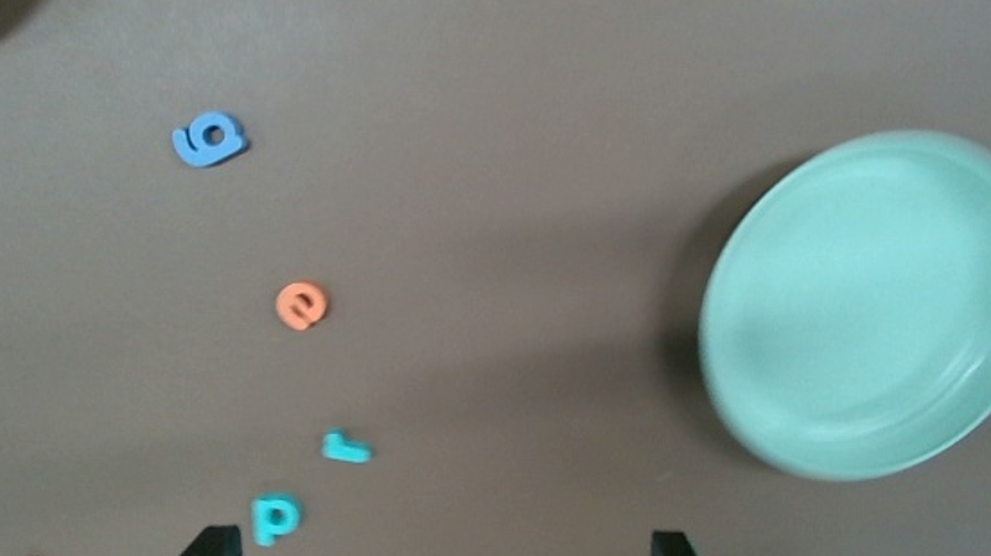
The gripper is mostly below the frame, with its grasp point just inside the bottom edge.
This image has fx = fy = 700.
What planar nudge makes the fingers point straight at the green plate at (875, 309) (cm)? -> 23.5 cm to the right, 2.2 cm up
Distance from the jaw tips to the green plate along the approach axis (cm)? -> 24.4 cm
